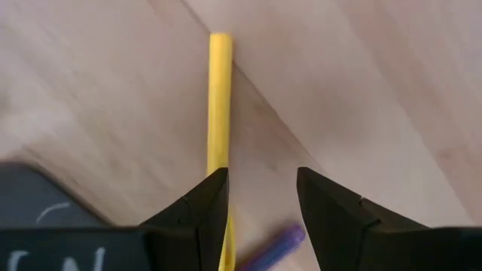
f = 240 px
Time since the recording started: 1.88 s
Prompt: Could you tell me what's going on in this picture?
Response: A black two-fingered gripper is held over a pale wooden surface with a thin yellow stick-like object, part of a purple one, and a dark object with pale marks at the lower left.

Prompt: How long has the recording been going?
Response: The recording has been going for 1.88 seconds.

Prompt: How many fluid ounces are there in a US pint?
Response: There are 16 US fluid ounces in a US pint.

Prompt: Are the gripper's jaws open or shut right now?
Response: The gripper is open, with a gap between its two fingers.

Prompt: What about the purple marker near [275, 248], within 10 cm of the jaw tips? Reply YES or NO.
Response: YES

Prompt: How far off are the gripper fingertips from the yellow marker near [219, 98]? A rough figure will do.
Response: Roughly 4 cm.

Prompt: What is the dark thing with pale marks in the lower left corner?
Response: I can't tell for sure, but it's a dark, smooth-edged object with whitish curved marks on it.

